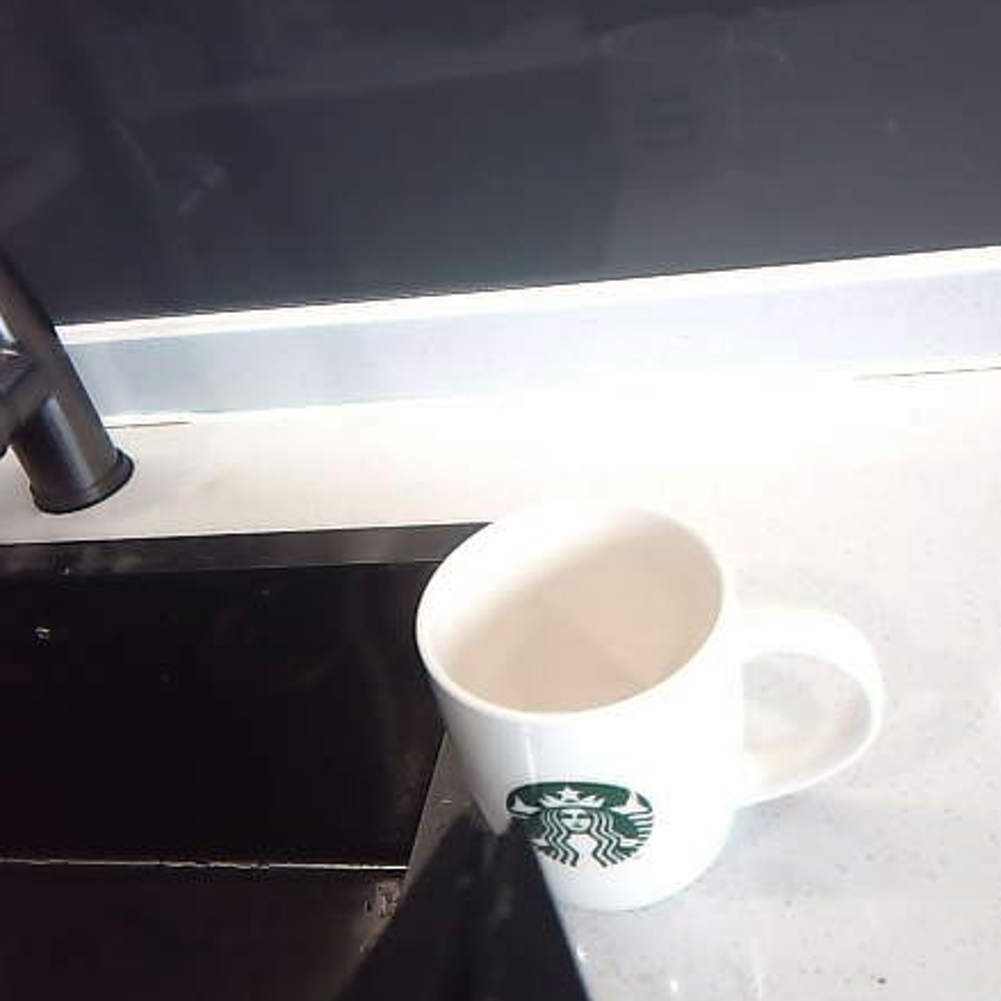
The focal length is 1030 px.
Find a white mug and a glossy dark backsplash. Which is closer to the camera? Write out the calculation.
White mug: at (587, 644), depth: about 32.7 cm
Glossy dark backsplash: at (197, 115), depth: about 48.1 cm
Depths: 32.7 < 48.1
Closer to the camera: white mug
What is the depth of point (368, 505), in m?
0.479
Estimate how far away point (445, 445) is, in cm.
51.1
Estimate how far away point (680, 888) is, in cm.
30.0
